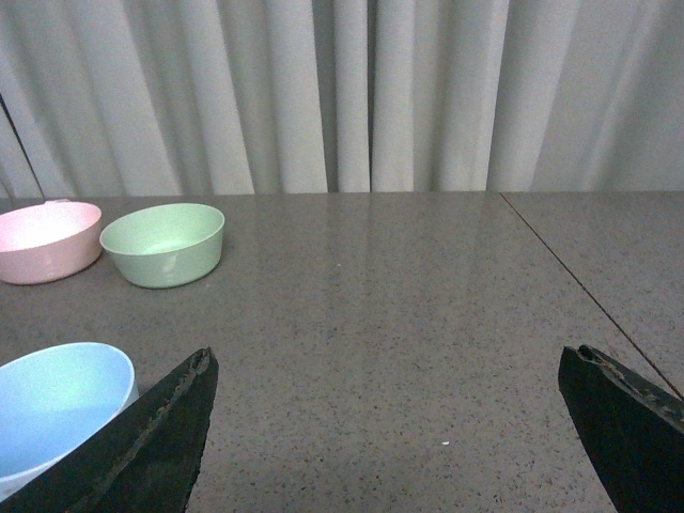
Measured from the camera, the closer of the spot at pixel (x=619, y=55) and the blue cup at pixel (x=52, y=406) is the blue cup at pixel (x=52, y=406).
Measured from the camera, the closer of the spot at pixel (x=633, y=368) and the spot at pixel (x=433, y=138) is the spot at pixel (x=633, y=368).
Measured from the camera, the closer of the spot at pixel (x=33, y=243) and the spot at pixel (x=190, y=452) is the spot at pixel (x=190, y=452).
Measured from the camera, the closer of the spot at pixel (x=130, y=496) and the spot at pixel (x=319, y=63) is the spot at pixel (x=130, y=496).
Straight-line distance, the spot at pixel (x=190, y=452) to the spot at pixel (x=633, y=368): 33.9 cm.
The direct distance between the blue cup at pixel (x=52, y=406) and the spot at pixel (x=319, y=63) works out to 49.5 cm.
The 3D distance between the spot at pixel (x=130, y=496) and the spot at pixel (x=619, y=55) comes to 73.0 cm.
